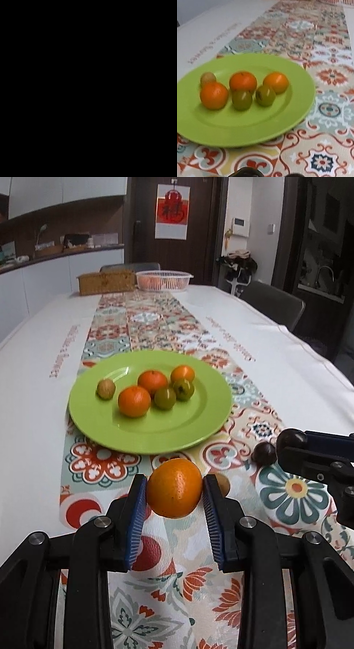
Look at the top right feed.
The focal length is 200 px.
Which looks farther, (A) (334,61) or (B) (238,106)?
(A) (334,61)

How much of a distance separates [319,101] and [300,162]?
11.2cm

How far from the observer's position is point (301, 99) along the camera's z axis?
0.900ft

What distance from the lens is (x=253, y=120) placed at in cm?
26.1

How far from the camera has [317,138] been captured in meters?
0.238

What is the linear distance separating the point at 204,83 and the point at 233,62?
7.8 cm

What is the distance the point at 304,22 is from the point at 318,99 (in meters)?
0.390

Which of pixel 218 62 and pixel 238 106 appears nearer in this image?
pixel 238 106

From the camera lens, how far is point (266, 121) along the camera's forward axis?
0.247m

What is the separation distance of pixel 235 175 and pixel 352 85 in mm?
279

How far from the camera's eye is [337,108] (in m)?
0.280

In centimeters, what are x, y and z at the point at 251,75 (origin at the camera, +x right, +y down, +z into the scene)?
(-2.0, -2.0, 29.9)

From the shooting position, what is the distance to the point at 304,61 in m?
0.398

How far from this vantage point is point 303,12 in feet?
2.343

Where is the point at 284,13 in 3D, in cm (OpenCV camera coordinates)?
(7.2, -27.4, 70.4)

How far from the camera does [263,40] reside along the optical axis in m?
0.498

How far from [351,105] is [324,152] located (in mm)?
103

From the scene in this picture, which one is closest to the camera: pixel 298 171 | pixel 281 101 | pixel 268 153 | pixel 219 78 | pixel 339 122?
pixel 298 171

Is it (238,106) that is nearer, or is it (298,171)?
(298,171)

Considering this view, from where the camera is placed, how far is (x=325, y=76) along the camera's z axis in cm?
35.0

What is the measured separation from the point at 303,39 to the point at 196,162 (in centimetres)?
39.0

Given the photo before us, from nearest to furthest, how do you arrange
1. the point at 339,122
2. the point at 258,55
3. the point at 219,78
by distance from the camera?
the point at 339,122 → the point at 219,78 → the point at 258,55

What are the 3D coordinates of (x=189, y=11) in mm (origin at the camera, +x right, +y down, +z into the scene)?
(-551, -608, 1399)
